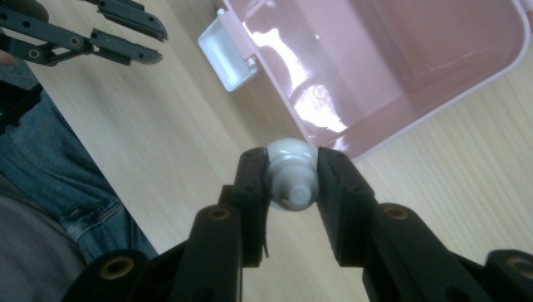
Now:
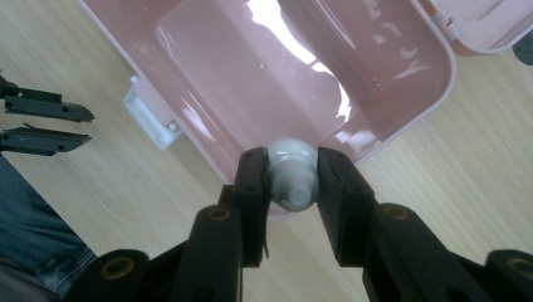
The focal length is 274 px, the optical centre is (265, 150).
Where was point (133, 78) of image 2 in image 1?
[220, 11]
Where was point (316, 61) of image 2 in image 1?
[368, 43]
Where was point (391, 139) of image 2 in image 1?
[459, 97]
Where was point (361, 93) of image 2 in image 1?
[406, 77]
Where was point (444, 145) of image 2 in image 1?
[480, 137]
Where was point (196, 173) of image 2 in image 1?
[236, 135]
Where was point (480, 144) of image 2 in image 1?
[516, 140]
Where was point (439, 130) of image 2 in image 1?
[477, 122]
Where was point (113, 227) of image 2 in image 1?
[146, 180]
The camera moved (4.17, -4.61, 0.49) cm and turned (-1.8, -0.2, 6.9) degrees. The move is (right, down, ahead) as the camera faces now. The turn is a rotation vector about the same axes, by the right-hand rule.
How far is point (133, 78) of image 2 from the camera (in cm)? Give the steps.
In image 1: (220, 11)
Lens distortion: small
Without the rotation = (220, 11) rotated by (1.8, 0.2, -6.9) degrees = (203, 7)
Disparity in y = 7 - 78 = -71 px
Pixels from centre = 7 - 150 = -143 px
Depth = (focal length × move down - pixels from centre × move ahead) / disparity = (274 × (-4.61) - (-143) × 0.49) / (-71) = (-1263.14 - (-70.07)) / (-71) = -1193.07 / (-71) = 16.8 cm
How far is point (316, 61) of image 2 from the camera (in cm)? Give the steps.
In image 1: (368, 43)
Lens distortion: small
Without the rotation = (368, 43) rotated by (1.8, 0.2, -6.9) degrees = (356, 21)
Disparity in x = 356 - 316 = 40 px
Pixels from centre = 356 - 265 = 91 px
Depth = (focal length × move right - pixels from centre × move ahead) / disparity = (274 × 4.17 - 91 × 0.49) / 40 = (1142.58 - 44.59) / 40 = 1097.99 / 40 = 27.4 cm
